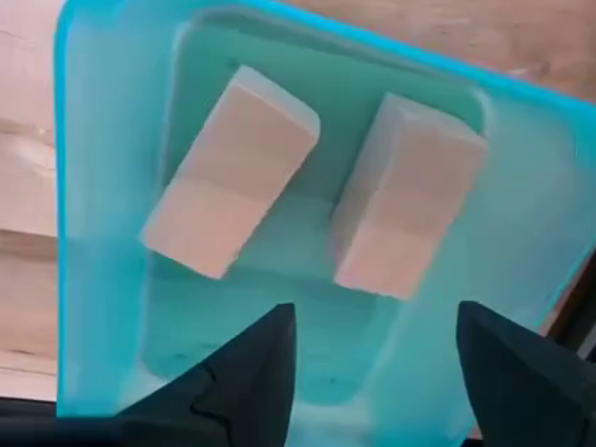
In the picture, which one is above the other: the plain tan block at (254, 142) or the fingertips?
the plain tan block at (254, 142)

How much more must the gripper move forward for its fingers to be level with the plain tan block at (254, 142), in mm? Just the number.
38

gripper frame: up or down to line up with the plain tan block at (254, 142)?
up

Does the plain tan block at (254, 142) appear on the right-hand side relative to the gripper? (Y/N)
N

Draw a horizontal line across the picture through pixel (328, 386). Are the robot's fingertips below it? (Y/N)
N

